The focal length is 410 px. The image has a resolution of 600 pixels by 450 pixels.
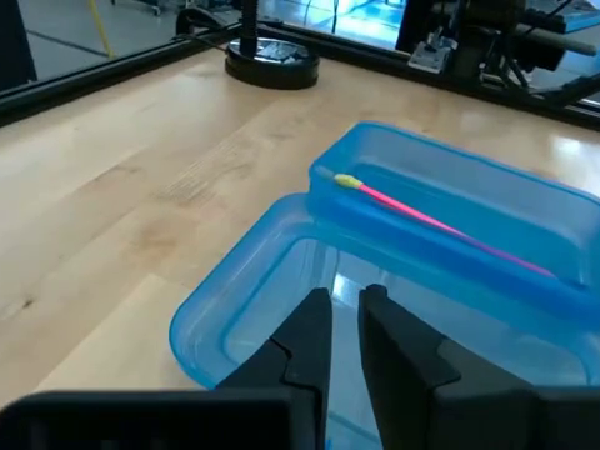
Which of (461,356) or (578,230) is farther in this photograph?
(578,230)

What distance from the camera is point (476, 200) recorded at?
0.338 metres

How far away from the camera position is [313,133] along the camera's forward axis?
42.7 centimetres

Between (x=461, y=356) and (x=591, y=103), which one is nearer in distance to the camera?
(x=461, y=356)

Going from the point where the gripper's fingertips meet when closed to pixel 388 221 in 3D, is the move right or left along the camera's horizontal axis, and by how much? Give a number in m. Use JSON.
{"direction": "right", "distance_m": 0.049}

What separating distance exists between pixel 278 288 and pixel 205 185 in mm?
120

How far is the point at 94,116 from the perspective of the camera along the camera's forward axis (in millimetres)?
387

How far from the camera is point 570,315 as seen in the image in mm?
235

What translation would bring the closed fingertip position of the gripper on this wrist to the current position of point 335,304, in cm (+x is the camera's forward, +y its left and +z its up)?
(13.2, -1.1, -2.7)

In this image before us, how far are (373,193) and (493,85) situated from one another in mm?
397

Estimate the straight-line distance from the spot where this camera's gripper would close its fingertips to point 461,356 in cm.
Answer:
4.5

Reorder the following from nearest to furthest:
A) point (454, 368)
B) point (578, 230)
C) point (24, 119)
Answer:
point (454, 368) → point (578, 230) → point (24, 119)

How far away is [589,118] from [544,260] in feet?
1.293

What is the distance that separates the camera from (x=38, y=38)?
2.843 meters

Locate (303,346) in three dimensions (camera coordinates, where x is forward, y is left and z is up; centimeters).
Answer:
(7.2, -0.1, -2.2)

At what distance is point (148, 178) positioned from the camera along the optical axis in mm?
319

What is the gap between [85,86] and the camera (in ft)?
1.382

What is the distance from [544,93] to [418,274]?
1.580ft

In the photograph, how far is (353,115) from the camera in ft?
1.582

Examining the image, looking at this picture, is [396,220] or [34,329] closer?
[34,329]

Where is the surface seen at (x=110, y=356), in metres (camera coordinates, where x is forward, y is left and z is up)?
(0.196, 0.092, -0.064)

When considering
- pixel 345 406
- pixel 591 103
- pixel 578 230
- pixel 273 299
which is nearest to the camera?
pixel 345 406

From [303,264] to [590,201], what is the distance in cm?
22.6

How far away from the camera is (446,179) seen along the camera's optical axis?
344 millimetres

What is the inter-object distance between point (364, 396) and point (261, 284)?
0.288ft

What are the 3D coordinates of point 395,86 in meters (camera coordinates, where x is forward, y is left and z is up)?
(0.595, -0.140, 0.203)

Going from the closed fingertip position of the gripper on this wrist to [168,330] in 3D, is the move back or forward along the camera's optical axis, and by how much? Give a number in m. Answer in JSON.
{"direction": "forward", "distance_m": 0.104}
